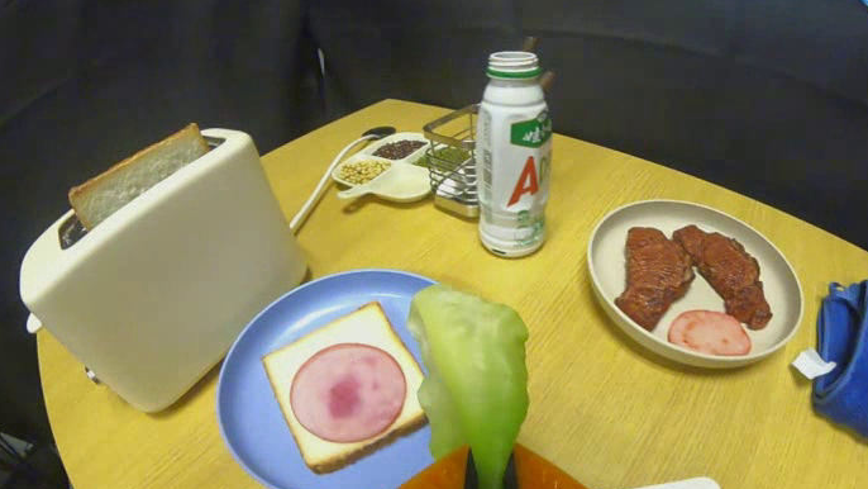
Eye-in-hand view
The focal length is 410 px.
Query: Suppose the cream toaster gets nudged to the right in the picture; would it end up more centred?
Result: Yes.
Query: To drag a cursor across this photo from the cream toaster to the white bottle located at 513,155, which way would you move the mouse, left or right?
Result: Right.
